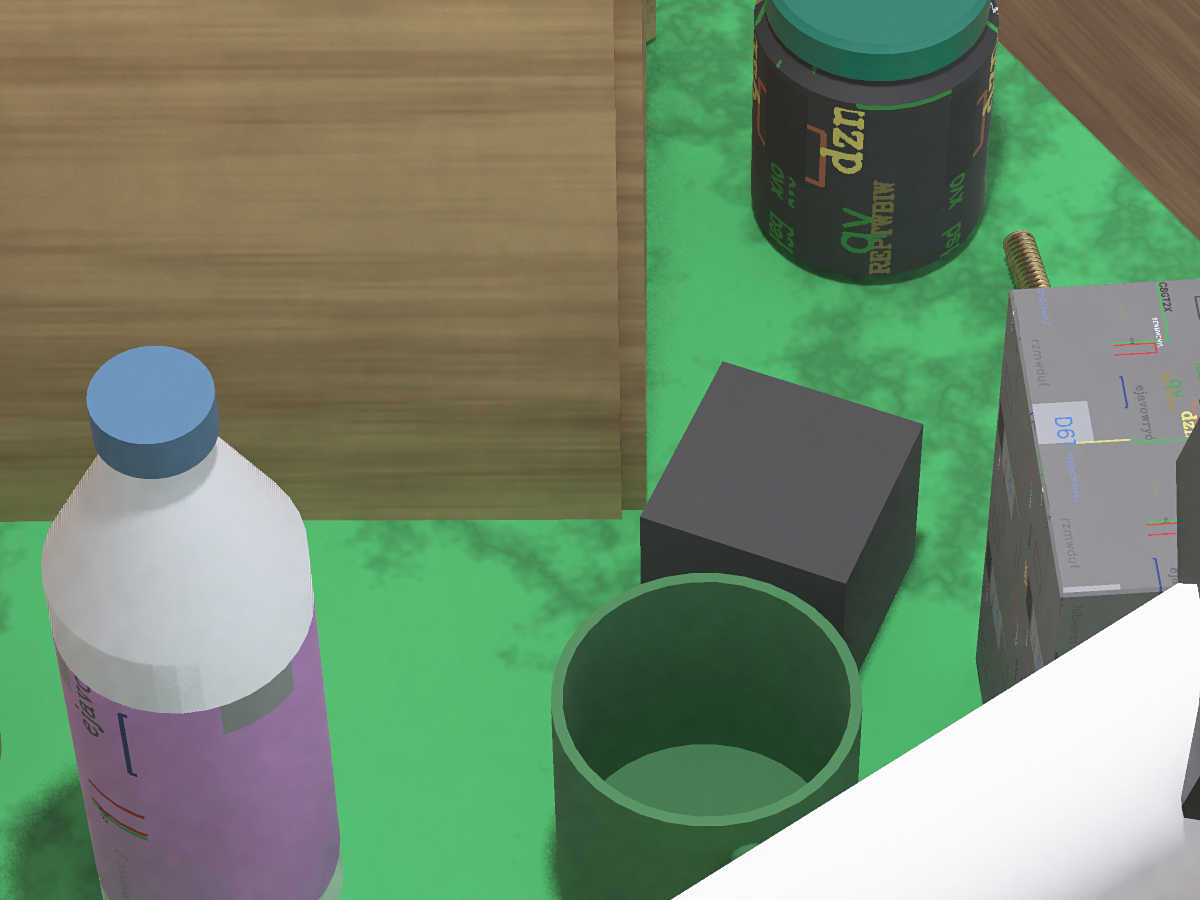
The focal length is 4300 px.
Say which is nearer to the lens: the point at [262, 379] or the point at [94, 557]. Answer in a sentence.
Of the two, the point at [262, 379] and the point at [94, 557], the one nearest the camera is the point at [94, 557].
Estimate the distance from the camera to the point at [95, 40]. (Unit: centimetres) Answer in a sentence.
Measured from the camera, the point at [95, 40] is 108.8 centimetres away.
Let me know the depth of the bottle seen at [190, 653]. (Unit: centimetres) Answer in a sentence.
Relative to the camera, the bottle seen at [190, 653] sits at a depth of 103.2 centimetres.
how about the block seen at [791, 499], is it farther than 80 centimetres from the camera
Yes
